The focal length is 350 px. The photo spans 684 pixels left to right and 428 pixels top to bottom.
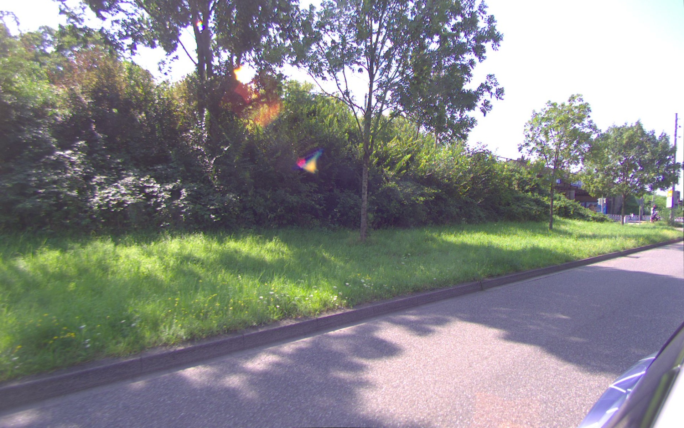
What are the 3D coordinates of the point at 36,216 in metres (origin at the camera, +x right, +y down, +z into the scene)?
(-6.97, 0.14, 8.18)

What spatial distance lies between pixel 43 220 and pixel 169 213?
2.74 metres

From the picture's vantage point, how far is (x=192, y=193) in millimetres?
10339

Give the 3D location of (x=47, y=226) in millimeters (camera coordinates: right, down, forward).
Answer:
(-6724, 366, 8213)

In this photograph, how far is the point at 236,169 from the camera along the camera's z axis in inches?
464

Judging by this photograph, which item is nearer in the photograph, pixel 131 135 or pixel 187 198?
pixel 187 198

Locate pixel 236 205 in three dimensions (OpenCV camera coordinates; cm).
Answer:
(-344, -13, 1198)

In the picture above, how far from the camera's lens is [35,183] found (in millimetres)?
8382

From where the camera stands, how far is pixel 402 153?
17.2 meters

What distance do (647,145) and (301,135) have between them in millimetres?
28010

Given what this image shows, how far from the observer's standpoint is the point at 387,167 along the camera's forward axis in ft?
49.8

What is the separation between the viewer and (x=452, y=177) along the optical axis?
17.5 m

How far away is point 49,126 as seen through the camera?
10.9 meters

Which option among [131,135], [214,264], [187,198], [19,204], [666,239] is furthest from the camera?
[666,239]

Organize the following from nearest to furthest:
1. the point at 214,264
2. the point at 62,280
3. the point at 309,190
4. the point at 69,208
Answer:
the point at 62,280 → the point at 214,264 → the point at 69,208 → the point at 309,190

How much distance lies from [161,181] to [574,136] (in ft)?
72.2

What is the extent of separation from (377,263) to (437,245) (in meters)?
3.88

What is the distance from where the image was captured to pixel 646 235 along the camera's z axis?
17.7 metres

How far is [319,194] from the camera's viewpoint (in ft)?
44.0

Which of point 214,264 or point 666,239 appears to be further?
point 666,239

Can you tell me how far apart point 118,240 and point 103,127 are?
257 inches

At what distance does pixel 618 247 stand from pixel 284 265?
43.2ft
